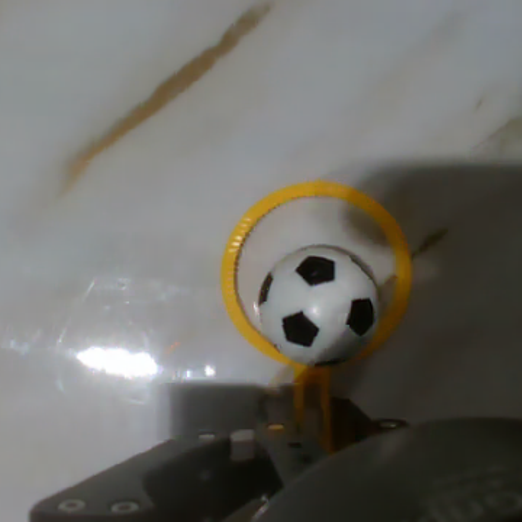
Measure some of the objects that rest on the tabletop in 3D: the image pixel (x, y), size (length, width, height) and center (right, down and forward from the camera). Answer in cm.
1. black and white ball: [318, 305]; [4.0, 3.7, 2.0]; [1.9, 1.5, 22.5] cm

